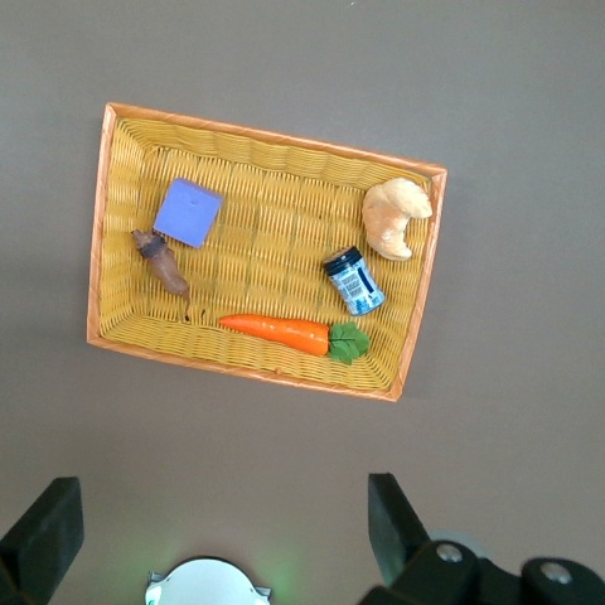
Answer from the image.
fingertips to the purple cube along approach axis:
40.9 centimetres
tool-frame planar fingertip move to the purple cube:
left by 6.4 centimetres and up by 12.4 centimetres
